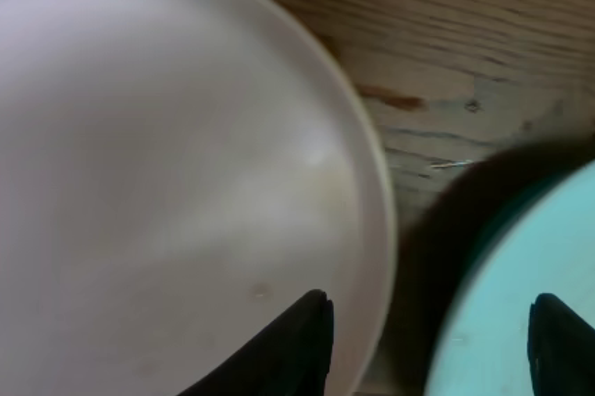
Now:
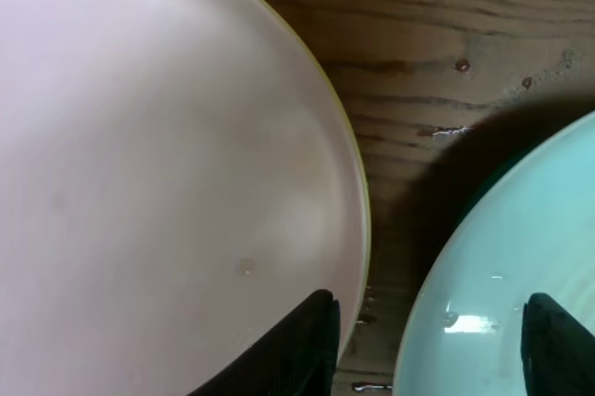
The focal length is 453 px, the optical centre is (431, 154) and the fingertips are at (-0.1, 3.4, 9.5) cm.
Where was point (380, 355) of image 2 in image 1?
[378, 376]
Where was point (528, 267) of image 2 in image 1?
[534, 287]
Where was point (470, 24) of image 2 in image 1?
[481, 70]
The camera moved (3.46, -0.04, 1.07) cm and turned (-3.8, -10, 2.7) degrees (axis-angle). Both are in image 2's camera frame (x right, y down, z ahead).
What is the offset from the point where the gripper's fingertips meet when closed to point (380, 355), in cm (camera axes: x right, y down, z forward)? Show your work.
Match in image 1: (378, 376)
Lens distortion: small
With the camera's turn undone = (378, 376) rotated by (3.8, 10, -2.7) degrees = (467, 340)
Shift in x = 467 - 380 = 87 px
Pixels from centre = 467 - 431 = 36 px
Depth = (focal length · move right - pixels from centre · move ahead) / shift = (453 · 3.46 - 36 · 1.07) / 87 = (1567.38 - 38.52) / 87 = 1528.86 / 87 = 17.6 cm
Right of the camera = (x - centre x) · depth / focal length = (380 - 431) · 17.6 / 453 = -2.0 cm
Down from the camera = (y - centre y) · depth / focal length = (355 - 154) · 17.6 / 453 = 7.8 cm
Offset = (right, down, depth) - fingertips = (-2.0, 7.8, 17.6) - (-0.1, 3.4, 9.5) = (-1.9, 4.4, 8.1) cm
If I closed now, would that point be between the fingertips? no
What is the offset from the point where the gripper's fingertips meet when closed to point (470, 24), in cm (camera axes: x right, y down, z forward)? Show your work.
Match in image 1: (481, 70)
Lens distortion: small
With the camera's turn undone = (481, 70) rotated by (3.8, 10, -2.7) degrees = (560, 31)
Shift in x = 560 - 470 = 90 px
Pixels from centre = 560 - 431 = 129 px
Depth = (focal length · move right - pixels from centre · move ahead) / shift = (453 · 3.46 - 129 · 1.07) / 90 = (1567.38 - 138.03) / 90 = 1429.35 / 90 = 15.9 cm
Right of the camera = (x - centre x) · depth / focal length = (470 - 431) · 15.9 / 453 = 1.4 cm
Down from the camera = (y - centre y) · depth / focal length = (24 - 154) · 15.9 / 453 = -4.6 cm
Offset = (right, down, depth) - fingertips = (1.4, -4.6, 15.9) - (-0.1, 3.4, 9.5) = (1.5, -8.0, 6.4) cm
If I closed now, would that point be between the fingertips? no
